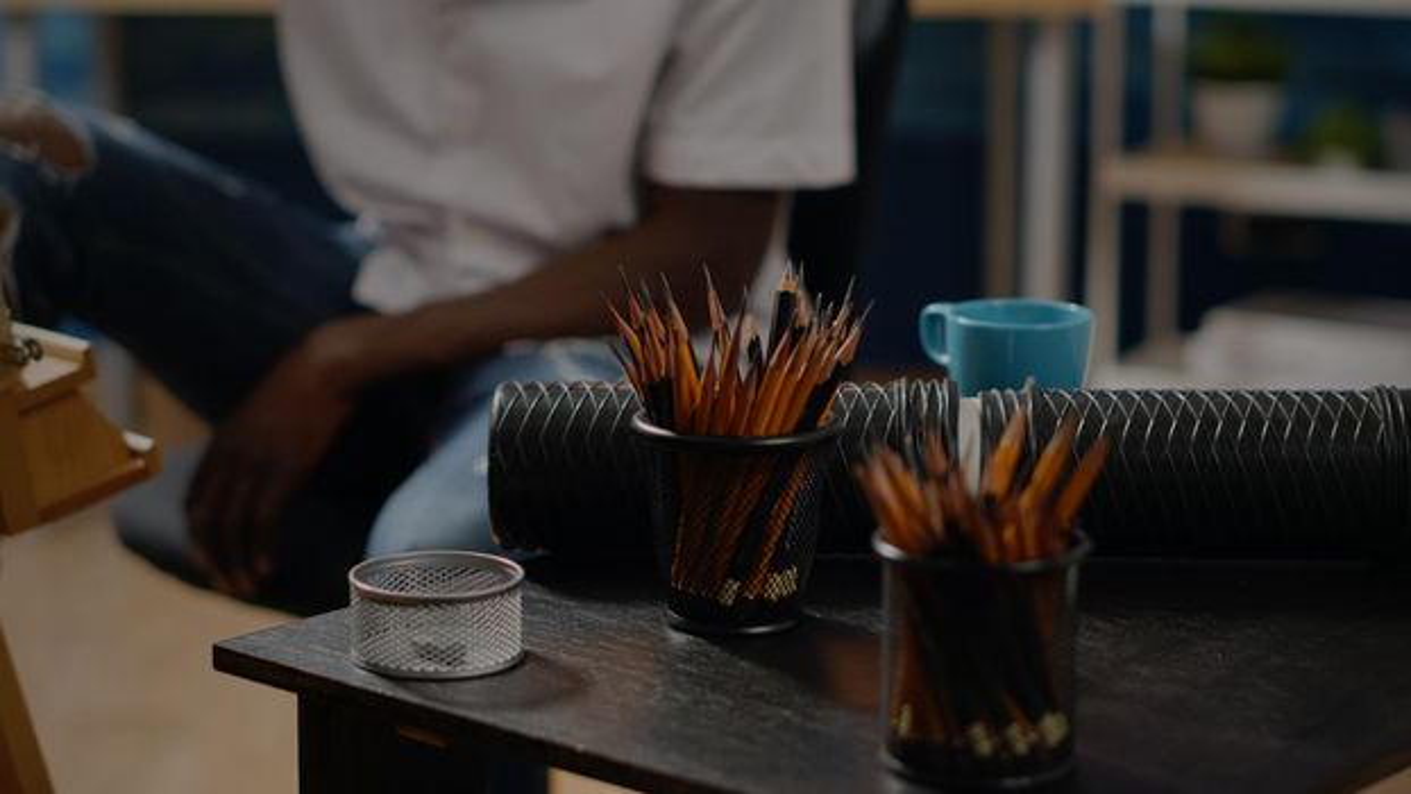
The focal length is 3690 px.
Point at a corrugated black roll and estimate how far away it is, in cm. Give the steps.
Location: (604, 468)
Endpoints: (491, 477), (953, 432)
Apparent span = sqrt((953 - 491)^2 + (477 - 432)^2) = 464 px
Real span ≈ 26.1 cm
Depth = focal length * real span / apparent span = 3690 * 26.1 / 464 = 207.6 cm
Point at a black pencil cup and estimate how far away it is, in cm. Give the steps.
Location: (978, 668)
Endpoints: (978, 561), (978, 786)
Apparent span = 786 - 561 = 225 px
Real span ≈ 10.5 cm
Depth = focal length * real span / apparent span = 3690 * 10.5 / 225 = 172.2 cm
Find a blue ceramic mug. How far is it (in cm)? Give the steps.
Location: (1008, 341)
Endpoints: (922, 339), (1087, 345)
Apparent span = sqrt((1087 - 922)^2 + (345 - 339)^2) = 165 px
Real span ≈ 9.9 cm
Depth = focal length * real span / apparent span = 3690 * 9.9 / 165 = 221.4 cm
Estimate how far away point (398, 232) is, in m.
2.947
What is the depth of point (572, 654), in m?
1.921
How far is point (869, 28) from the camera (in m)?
2.751
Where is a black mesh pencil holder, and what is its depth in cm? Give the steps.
Location: (736, 525)
Endpoints: (731, 438), (738, 631)
Apparent span = sqrt((738 - 731)^2 + (631 - 438)^2) = 193 px
Real span ≈ 10.2 cm
Depth = focal length * real span / apparent span = 3690 * 10.2 / 193 = 195.0 cm
